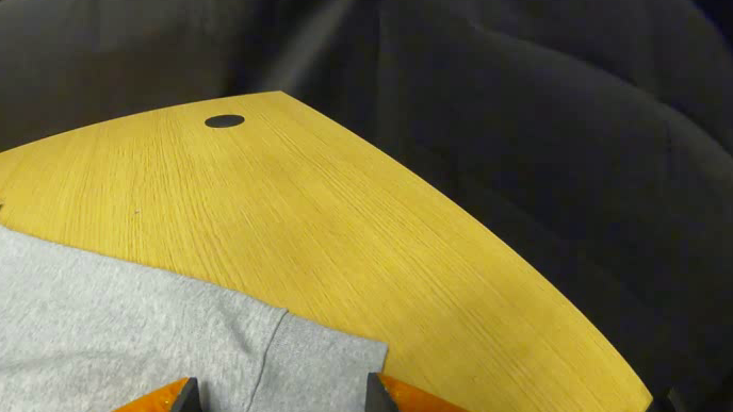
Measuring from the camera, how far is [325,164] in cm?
37.4

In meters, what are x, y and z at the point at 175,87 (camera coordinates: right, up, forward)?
(-0.329, 0.258, 0.517)

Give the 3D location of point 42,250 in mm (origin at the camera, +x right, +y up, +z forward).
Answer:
(-249, -33, 174)

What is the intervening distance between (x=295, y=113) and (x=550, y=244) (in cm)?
50.7

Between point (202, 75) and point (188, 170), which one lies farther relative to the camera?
point (202, 75)

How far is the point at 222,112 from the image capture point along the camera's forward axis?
1.641 ft

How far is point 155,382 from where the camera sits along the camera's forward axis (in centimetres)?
12.2

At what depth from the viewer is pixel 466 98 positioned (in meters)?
0.597

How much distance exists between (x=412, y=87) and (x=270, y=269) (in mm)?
579

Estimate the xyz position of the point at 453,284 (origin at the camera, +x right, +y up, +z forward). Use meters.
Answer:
(0.065, -0.062, 0.237)

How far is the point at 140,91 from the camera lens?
1.556 ft

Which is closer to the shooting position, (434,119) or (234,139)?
(234,139)

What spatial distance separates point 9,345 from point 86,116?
0.508m

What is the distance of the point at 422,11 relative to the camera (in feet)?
1.904

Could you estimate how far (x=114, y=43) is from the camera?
394 mm

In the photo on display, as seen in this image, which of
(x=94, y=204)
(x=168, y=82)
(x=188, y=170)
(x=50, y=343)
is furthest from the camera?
(x=168, y=82)

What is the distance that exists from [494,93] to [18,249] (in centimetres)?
69.8

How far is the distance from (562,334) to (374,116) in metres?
0.660

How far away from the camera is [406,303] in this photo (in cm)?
21.4

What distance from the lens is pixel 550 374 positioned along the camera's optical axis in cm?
17.5

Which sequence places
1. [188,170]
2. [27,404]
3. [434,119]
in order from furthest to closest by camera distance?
[434,119] > [188,170] > [27,404]

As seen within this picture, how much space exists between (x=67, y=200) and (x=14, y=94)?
0.357 metres

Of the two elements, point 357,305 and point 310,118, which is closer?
point 357,305
